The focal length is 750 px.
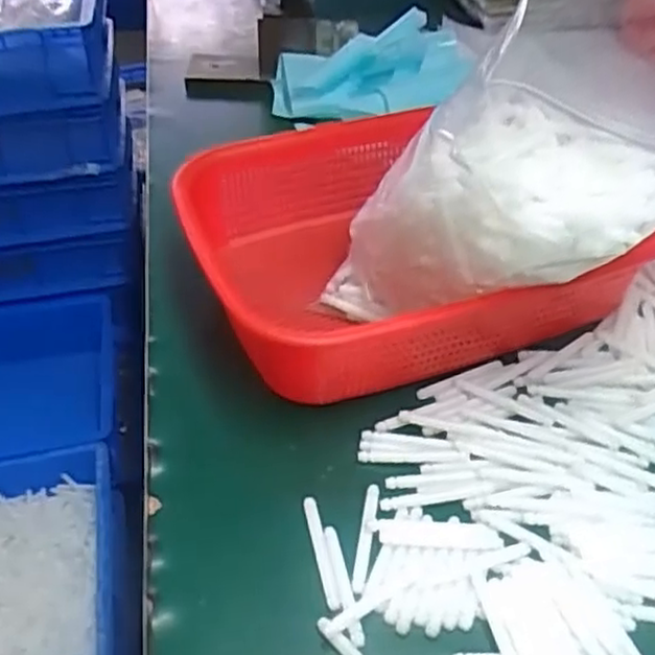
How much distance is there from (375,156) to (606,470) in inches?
10.83

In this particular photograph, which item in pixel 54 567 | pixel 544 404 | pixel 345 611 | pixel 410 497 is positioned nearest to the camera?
pixel 345 611

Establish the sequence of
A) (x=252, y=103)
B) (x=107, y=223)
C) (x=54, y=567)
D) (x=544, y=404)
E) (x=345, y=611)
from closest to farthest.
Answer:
(x=345, y=611), (x=544, y=404), (x=252, y=103), (x=54, y=567), (x=107, y=223)

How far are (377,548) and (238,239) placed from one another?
25.9 centimetres

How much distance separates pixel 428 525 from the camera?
0.375 meters

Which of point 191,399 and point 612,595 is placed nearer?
point 612,595

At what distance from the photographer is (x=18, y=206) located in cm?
106.1

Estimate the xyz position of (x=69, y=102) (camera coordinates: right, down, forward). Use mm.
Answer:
(-345, -301, 997)

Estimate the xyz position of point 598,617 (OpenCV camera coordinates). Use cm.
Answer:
(12.2, 13.1, 34.6)

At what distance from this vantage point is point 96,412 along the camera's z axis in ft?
3.840

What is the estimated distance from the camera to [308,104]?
26.74 inches

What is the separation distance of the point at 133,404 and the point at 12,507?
0.297m

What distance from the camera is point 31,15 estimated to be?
3.262ft

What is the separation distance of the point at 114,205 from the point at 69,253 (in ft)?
0.330

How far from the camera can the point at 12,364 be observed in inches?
46.16

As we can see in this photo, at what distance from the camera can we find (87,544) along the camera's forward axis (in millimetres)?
913

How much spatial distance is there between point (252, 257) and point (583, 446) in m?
0.264

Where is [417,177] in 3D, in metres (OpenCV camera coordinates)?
(0.047, -0.079, 0.393)

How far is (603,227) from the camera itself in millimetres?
346

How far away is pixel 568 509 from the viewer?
0.381m

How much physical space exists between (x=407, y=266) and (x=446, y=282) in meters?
0.025

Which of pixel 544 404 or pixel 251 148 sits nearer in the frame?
pixel 544 404

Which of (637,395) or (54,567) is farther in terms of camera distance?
(54,567)
